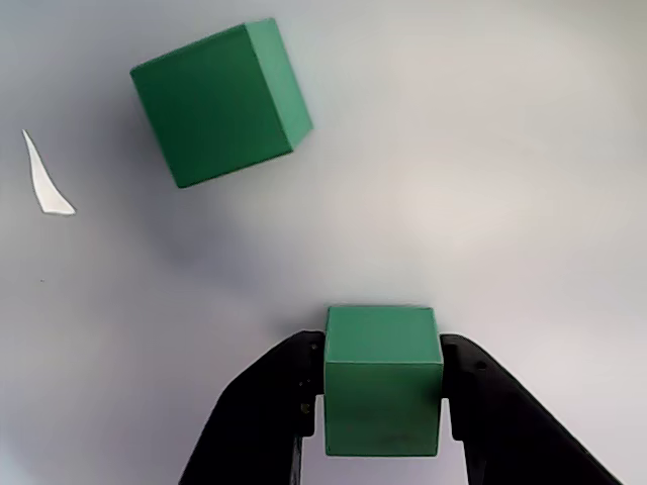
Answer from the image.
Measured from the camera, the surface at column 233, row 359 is 13.4 cm away.
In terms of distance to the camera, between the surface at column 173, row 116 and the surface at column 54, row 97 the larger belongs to the surface at column 54, row 97.
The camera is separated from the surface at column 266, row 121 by 8.6 cm.
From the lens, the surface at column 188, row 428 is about 14.7 cm away.
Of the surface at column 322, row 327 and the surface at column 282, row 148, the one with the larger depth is the surface at column 322, row 327.
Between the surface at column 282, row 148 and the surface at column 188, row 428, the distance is 10.0 cm.
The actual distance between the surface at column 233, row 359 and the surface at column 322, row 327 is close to 2.6 cm.
